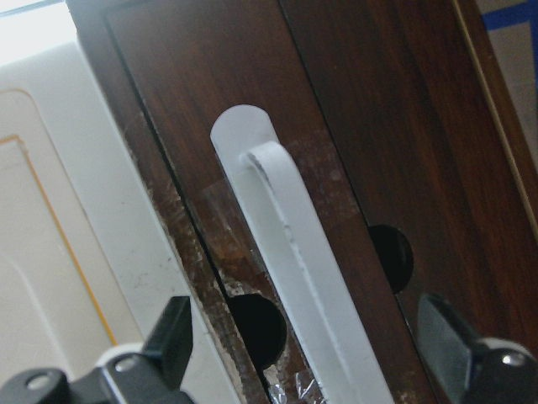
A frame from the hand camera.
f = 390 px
fingertip offset to the white bar handle at pixel (262, 172) (cm):
left by 1.7, up by 4.9, forward by 0.8
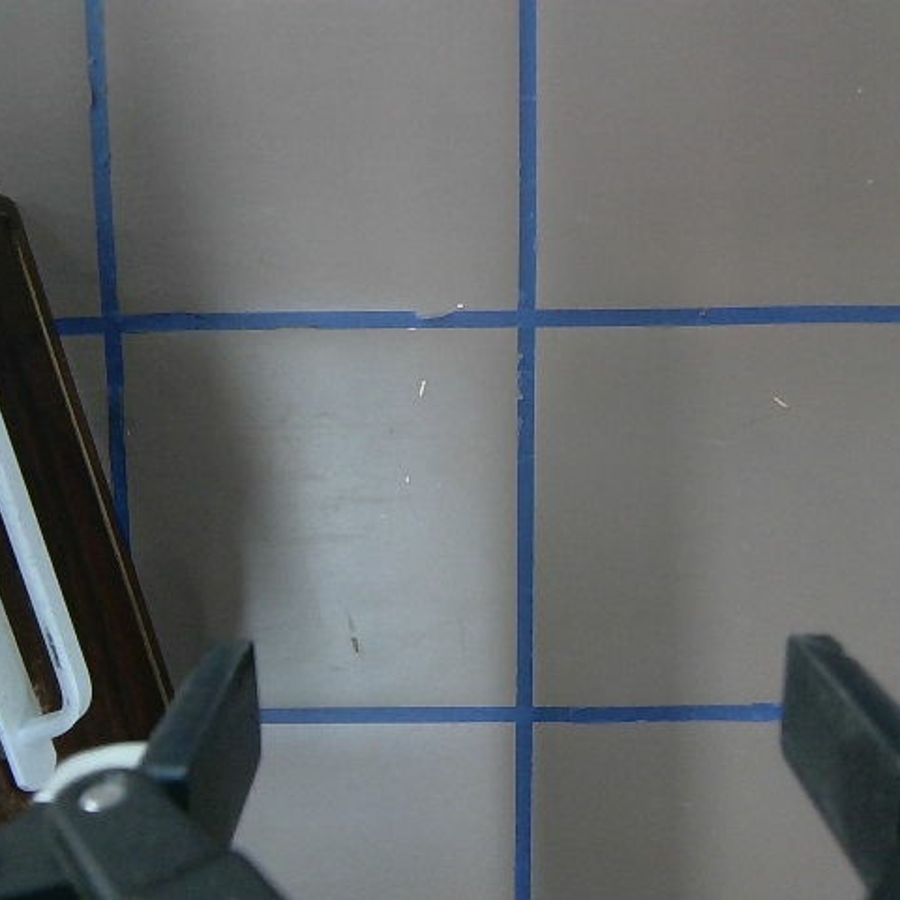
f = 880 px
fingertip offset to the white bar handle at pixel (25, 730) (cm):
left by 19.0, down by 11.5, forward by 17.2
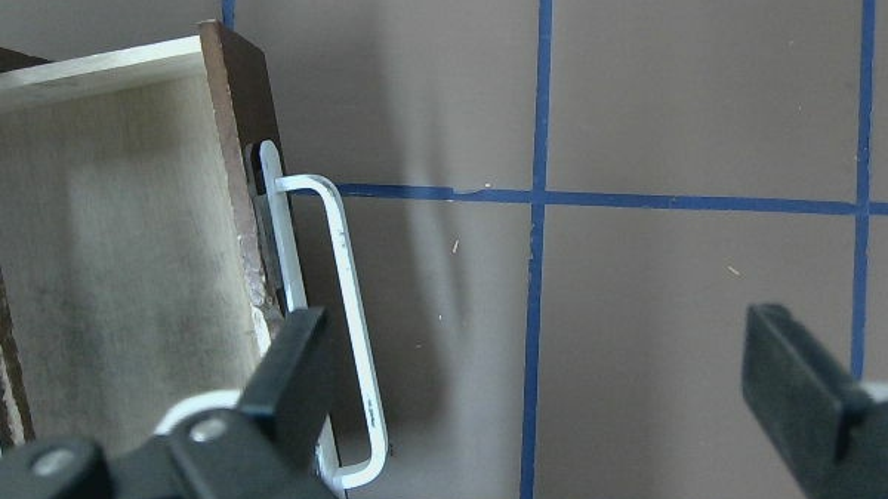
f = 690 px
fingertip offset to the white bar handle at pixel (350, 476) (cm):
left by 8.9, down by 17.4, forward by 18.1
